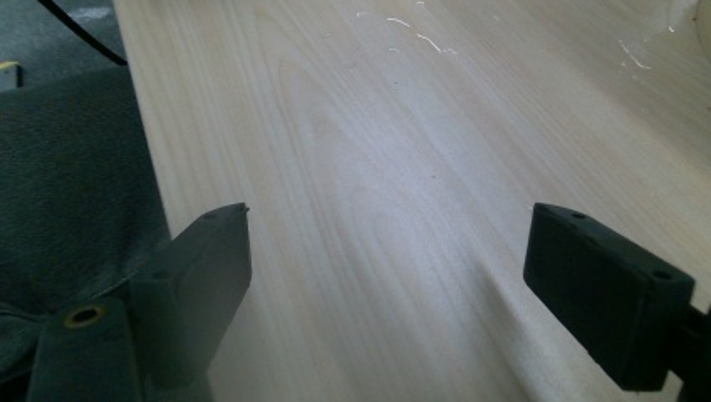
| the spot at (x=428, y=226) depth (m) | 0.13 |
| depth difference (the spot at (x=228, y=111) farther than the spot at (x=371, y=314)) (m) | 0.04 |
| distance from camera to the spot at (x=480, y=195) (m) | 0.14 |
| measured depth of the spot at (x=458, y=312) (m) | 0.12 |
| viewer distance to the spot at (x=498, y=265) (m) | 0.12 |
| straight-line distance the spot at (x=309, y=29) to the spot at (x=428, y=226) (m) | 0.12 |
| the spot at (x=309, y=29) z distance from camera (m) | 0.19 |
